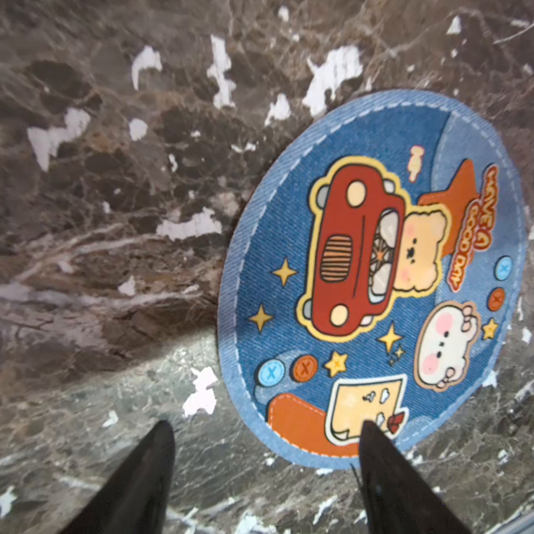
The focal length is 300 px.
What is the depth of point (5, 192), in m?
0.09
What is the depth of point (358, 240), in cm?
13.7
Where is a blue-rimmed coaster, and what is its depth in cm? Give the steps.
Pixel: (370, 281)
Edges: (313, 467), (429, 92)
Size in the image = √((429 - 313)² + (467 - 92)²) = 393 px
Actual size ≈ 18.1 cm
Depth = focal length · actual size / size in the image = 300 · 18.1 / 393 = 13.8 cm
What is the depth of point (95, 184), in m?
0.10
